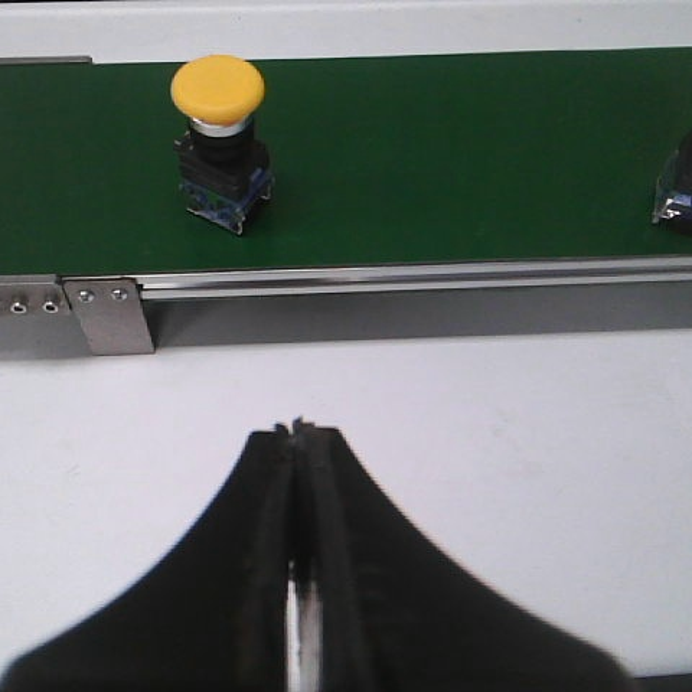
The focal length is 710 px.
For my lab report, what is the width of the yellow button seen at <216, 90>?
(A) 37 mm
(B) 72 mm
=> A
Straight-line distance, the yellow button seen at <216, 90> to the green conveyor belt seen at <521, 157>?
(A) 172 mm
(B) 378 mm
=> A
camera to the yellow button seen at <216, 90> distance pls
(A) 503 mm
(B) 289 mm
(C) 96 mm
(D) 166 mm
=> B
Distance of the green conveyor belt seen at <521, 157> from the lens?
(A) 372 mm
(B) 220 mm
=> A
